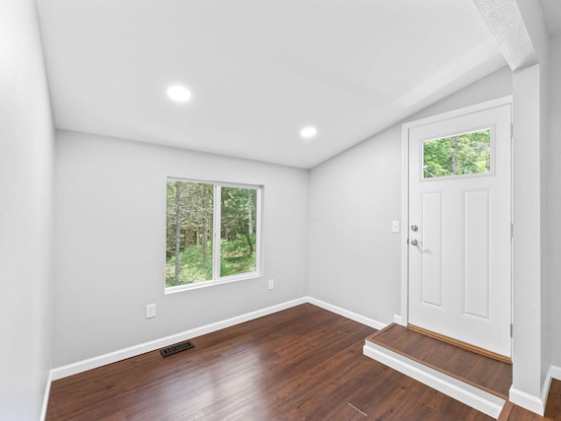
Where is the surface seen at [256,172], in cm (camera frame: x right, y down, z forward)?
(-28, -46, 339)

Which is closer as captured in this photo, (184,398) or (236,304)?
(184,398)

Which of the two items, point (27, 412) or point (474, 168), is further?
point (474, 168)

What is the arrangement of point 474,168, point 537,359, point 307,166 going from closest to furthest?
point 537,359 → point 474,168 → point 307,166

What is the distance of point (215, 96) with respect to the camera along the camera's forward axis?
6.75 feet

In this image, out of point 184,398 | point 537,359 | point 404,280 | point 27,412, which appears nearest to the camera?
point 27,412

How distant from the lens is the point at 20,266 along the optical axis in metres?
1.07

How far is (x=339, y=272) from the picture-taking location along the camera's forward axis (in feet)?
11.5

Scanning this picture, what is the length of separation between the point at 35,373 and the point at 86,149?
63.0 inches

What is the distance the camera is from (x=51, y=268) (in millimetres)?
2085

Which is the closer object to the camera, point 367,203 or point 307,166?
point 367,203

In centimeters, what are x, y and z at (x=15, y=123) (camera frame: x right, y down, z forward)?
(-85, -28, 93)

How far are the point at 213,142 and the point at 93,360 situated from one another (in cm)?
211

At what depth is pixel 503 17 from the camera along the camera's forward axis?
49.9 inches

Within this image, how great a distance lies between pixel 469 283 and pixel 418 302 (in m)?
0.51

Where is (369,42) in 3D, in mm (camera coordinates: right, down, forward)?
(567, -1067, 1765)

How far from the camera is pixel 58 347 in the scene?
2214mm

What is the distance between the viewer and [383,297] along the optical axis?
3.01 metres

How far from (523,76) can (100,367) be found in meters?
3.69

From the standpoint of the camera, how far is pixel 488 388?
183 centimetres

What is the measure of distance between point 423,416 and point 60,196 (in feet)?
9.86

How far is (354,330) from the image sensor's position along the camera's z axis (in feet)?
9.92

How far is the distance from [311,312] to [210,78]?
2885 mm
